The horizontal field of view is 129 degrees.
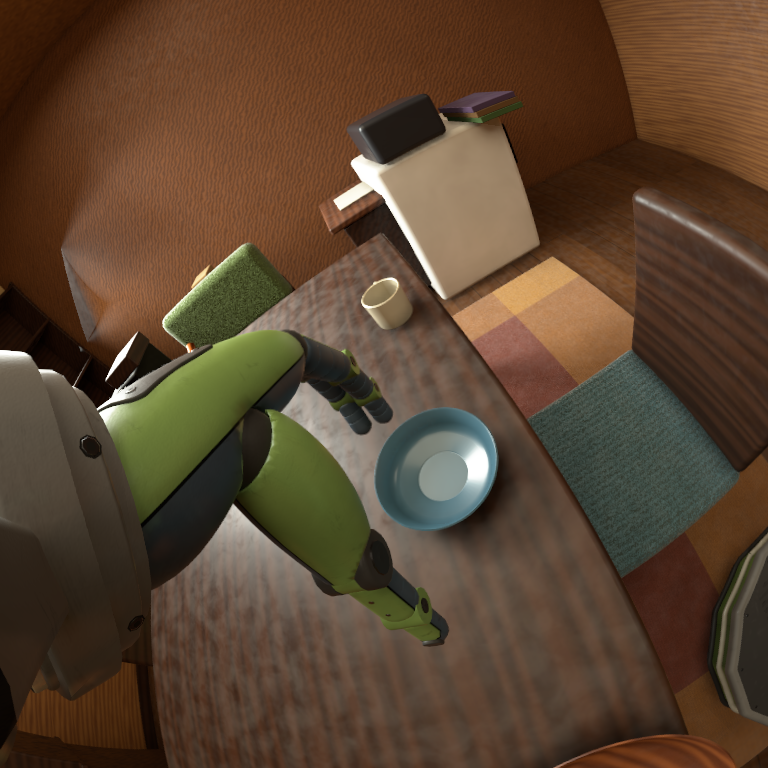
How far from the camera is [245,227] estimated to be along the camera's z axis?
192.6cm

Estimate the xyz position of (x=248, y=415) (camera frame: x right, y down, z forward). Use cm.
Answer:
(-3.3, 0.8, 7.9)

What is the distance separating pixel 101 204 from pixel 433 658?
8.779 feet

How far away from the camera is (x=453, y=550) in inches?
16.07

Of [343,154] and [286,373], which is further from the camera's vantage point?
[343,154]

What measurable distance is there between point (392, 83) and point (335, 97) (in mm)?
365

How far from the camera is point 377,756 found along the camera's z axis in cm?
25.7

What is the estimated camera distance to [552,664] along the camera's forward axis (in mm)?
260

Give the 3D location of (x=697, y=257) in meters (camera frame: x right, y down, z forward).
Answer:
(0.496, -0.200, 0.347)

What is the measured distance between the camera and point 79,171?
1.23 metres

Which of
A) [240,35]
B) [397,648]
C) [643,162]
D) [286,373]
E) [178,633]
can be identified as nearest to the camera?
[286,373]

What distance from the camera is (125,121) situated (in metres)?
1.17

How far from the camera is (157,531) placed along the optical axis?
1.80 inches

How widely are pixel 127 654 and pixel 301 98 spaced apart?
2.77 m

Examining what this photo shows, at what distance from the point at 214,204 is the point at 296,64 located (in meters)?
1.02

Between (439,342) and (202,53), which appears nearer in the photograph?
(439,342)

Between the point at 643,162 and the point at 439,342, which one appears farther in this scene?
the point at 643,162

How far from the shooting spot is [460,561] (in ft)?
1.29

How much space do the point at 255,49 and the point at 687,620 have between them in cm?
314.0

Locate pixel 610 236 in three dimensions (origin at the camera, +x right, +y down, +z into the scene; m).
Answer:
(1.303, -0.849, 1.525)

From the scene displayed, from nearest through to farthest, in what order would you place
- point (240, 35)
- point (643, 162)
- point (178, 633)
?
point (178, 633), point (240, 35), point (643, 162)

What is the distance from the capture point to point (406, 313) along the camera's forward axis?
0.71 m

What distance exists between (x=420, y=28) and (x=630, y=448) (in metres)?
2.43
